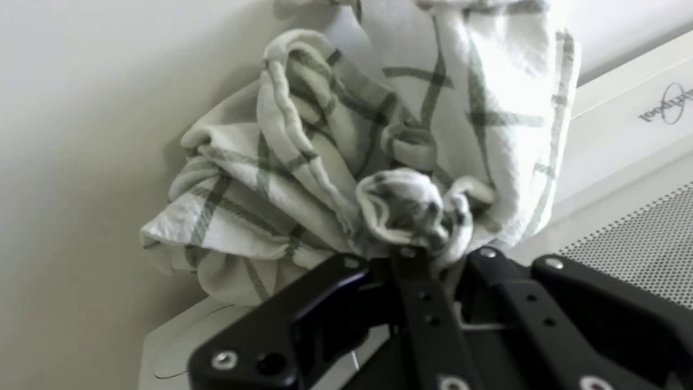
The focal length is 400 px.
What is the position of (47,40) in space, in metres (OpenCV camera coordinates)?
(-0.114, -0.059, 0.151)

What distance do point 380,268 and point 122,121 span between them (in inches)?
5.25

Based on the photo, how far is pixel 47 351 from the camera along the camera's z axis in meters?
0.251

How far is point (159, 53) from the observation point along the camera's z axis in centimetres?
16.4

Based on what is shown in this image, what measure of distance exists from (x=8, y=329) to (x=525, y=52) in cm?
30.0

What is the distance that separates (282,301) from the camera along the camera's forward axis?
0.103m

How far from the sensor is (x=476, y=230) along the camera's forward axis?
134 mm

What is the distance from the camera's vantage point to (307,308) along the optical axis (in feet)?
0.327

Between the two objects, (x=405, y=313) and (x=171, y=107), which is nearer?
(x=405, y=313)

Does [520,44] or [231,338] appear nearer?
[231,338]

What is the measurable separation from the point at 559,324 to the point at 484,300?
0.024 meters

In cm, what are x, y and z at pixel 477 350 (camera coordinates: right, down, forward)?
(2.8, 3.4, 8.7)

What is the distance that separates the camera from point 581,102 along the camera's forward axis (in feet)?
0.713

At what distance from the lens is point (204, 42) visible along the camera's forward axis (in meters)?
0.166

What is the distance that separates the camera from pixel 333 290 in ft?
0.351

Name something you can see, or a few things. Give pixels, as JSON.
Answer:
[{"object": "printed logo", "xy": [671, 103]}]

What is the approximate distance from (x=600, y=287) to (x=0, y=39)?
215mm

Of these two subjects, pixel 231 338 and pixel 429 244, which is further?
pixel 429 244
